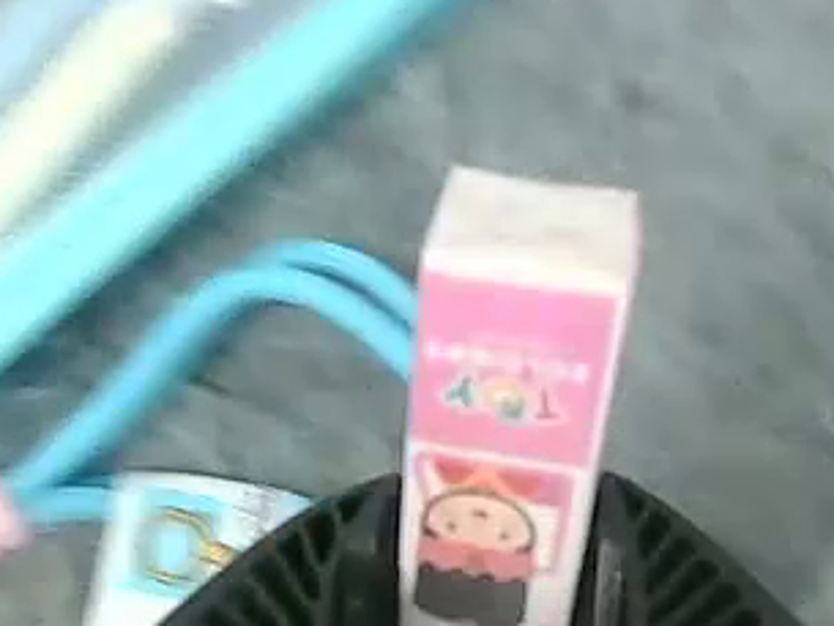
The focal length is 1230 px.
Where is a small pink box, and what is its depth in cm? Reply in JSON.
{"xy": [518, 323], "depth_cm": 10.2}
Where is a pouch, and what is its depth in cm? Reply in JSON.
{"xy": [77, 23], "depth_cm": 22.3}
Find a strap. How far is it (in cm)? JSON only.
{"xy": [231, 302], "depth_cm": 21.5}
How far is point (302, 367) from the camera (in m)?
0.219
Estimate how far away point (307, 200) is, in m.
0.225
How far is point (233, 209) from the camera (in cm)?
22.3
